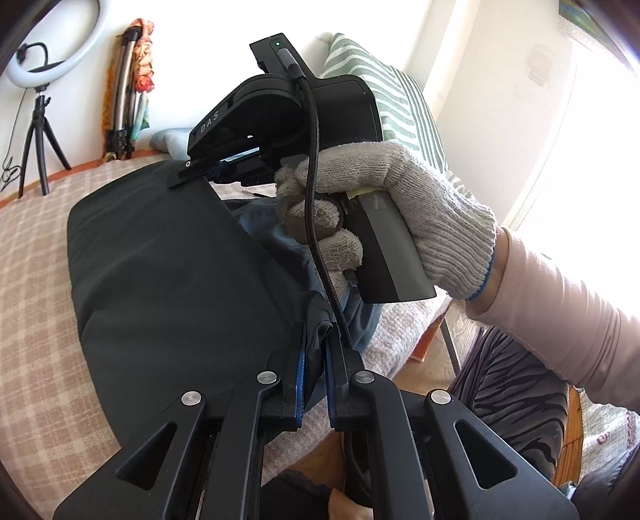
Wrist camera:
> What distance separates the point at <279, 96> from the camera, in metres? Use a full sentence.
The point at <279, 96> lies at roughly 0.099 m from the camera.
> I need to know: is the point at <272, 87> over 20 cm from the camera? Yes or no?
No
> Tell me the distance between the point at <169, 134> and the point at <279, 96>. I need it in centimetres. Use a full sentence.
The direct distance between the point at <169, 134> and the point at <279, 96> works out to 42.0 cm.
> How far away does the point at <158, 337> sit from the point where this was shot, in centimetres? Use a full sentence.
Looking through the camera, the point at <158, 337> is about 12.2 cm away.
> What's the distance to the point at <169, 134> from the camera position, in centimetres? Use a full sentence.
From the lens, the point at <169, 134> is about 37.1 cm away.
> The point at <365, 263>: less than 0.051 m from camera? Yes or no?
No
